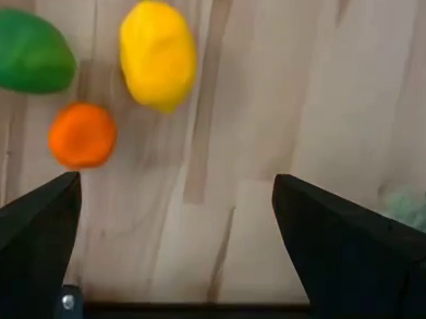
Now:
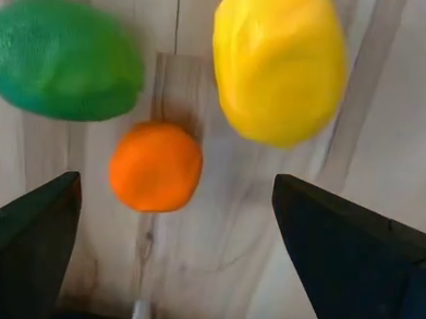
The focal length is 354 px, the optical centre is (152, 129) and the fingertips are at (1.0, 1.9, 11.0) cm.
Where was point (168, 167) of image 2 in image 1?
[94, 129]
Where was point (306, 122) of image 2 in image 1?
[180, 85]
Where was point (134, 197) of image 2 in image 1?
[70, 152]
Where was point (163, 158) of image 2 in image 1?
[91, 122]
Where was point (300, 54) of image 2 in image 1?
[172, 44]
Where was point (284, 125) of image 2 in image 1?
[169, 87]
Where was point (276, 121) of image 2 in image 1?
[165, 83]
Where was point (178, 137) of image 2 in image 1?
[99, 109]
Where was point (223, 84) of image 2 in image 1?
[130, 64]
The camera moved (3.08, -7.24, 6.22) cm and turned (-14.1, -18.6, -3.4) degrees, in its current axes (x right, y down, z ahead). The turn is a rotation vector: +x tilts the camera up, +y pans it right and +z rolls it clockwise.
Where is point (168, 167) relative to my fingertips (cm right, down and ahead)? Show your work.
Match in image 1: (94, 129)
Lens distortion: small
With the camera's turn undone = (94, 129) rotated by (14.1, 18.6, 3.4) degrees = (213, 39)
Parallax in y = 39 - 167 = -128 px
Pixels from centre = 39 - 129 = -90 px
Depth = (focal length * move down - pixels from centre * move ahead) / parallax = (354 * (-7.24) - (-90) * 6.22) / (-128) = (-2562.96 - (-559.8)) / (-128) = -2003.16 / (-128) = 15.6 cm
Right of the camera = (x - centre x) * depth / focal length = (168 - 152) * 15.6 / 354 = 0.7 cm
Down from the camera = (y - centre y) * depth / focal length = (167 - 129) * 15.6 / 354 = 1.7 cm
Offset = (right, down, depth) - fingertips = (0.7, 1.7, 15.6) - (1.0, 1.9, 11.0) = (-0.3, -0.2, 4.6) cm
Would closing now pinch that exact spot? no
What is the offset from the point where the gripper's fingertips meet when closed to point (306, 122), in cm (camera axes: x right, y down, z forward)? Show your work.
Match in image 1: (180, 85)
Lens distortion: small
With the camera's turn undone = (180, 85) rotated by (14.1, 18.6, 3.4) degrees = (316, -11)
Parallax in y = -11 - 122 = -133 px
Pixels from centre = -11 - 129 = -140 px
Depth = (focal length * move down - pixels from centre * move ahead) / parallax = (354 * (-7.24) - (-140) * 6.22) / (-133) = (-2562.96 - (-870.8)) / (-133) = -1692.16 / (-133) = 12.7 cm
Right of the camera = (x - centre x) * depth / focal length = (306 - 152) * 12.7 / 354 = 5.5 cm
Down from the camera = (y - centre y) * depth / focal length = (122 - 129) * 12.7 / 354 = -0.3 cm
Offset = (right, down, depth) - fingertips = (5.5, -0.3, 12.7) - (1.0, 1.9, 11.0) = (4.5, -2.2, 1.7) cm
Would closing now pinch that exact spot? no
